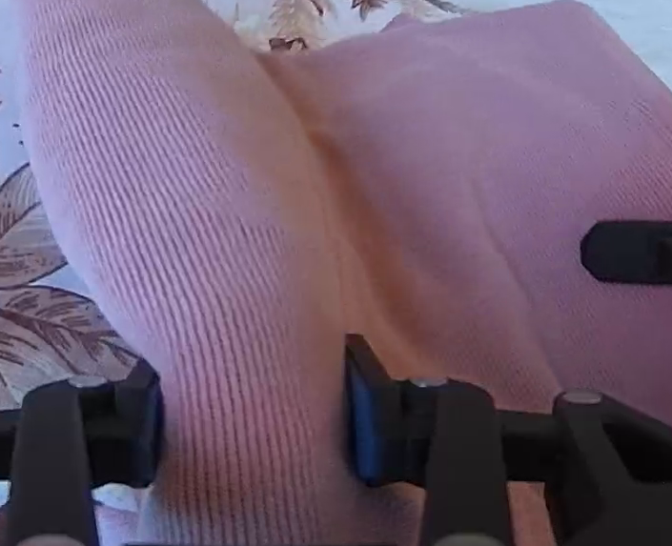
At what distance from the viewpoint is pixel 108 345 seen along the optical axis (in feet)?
0.682

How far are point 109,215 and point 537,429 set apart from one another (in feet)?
0.316

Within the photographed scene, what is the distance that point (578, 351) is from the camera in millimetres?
201

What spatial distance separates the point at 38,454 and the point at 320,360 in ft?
0.205

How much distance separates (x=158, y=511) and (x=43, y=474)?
48mm

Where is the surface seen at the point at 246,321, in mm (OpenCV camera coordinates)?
(-17, 9, 132)

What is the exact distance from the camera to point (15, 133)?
0.245 meters

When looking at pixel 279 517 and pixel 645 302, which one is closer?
pixel 279 517

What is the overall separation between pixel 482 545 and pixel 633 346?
14.9 cm

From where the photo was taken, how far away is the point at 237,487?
12.0 cm

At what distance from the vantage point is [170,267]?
5.39 inches

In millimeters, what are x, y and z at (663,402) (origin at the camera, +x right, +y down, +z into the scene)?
(96, 40, 191)

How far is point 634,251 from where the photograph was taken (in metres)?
0.199

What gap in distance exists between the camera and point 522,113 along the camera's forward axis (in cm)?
23.6

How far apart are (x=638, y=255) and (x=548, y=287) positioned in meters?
0.029

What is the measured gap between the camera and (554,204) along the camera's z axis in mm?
218

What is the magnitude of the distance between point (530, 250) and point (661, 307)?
0.147ft

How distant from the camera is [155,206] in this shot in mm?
145

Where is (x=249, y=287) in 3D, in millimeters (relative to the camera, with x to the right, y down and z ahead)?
(-17, 3, 136)
